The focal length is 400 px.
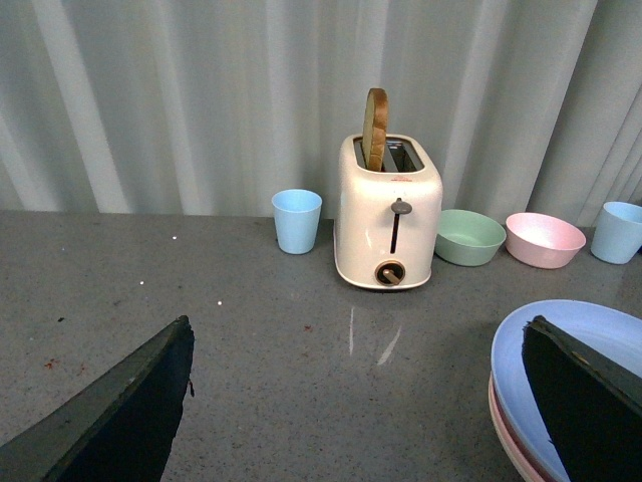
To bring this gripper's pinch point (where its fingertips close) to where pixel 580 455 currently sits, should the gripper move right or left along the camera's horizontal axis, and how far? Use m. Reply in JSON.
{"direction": "right", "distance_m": 0.044}

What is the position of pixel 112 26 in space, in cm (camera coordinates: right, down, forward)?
(-31.3, -33.2, 59.7)

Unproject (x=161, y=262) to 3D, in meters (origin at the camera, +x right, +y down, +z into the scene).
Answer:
(-0.244, 0.024, 0.612)

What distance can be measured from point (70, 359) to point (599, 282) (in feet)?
2.37

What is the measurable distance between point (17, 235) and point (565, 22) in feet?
2.99

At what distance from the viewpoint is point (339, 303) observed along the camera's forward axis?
0.54m

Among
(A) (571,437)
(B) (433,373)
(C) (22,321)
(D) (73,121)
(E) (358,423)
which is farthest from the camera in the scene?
(D) (73,121)

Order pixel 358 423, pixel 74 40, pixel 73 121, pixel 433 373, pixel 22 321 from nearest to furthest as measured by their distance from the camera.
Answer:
pixel 358 423 < pixel 433 373 < pixel 22 321 < pixel 74 40 < pixel 73 121

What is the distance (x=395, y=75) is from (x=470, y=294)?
362 millimetres

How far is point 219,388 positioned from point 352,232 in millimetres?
242

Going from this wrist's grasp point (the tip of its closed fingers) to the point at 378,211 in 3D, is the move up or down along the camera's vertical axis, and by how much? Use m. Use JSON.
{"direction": "up", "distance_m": 0.064}

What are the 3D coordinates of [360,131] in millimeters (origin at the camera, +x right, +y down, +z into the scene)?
(67, -193, 666)

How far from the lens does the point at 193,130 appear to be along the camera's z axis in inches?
25.60

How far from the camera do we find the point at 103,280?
568 millimetres

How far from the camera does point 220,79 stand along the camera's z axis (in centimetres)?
63.9

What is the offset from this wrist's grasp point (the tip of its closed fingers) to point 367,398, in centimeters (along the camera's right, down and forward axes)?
(4.0, 13.4, 30.9)

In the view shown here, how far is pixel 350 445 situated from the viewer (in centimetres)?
36.5

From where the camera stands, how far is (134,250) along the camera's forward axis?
638 mm

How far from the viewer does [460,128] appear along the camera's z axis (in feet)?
2.12

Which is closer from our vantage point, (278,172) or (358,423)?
(358,423)

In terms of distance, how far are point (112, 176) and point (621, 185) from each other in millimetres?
891

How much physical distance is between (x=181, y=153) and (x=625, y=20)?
2.254 ft

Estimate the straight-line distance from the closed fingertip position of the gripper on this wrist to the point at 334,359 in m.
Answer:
0.37

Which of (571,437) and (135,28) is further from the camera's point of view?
(135,28)

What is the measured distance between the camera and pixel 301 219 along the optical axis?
59.8 cm

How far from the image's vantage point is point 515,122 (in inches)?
25.56
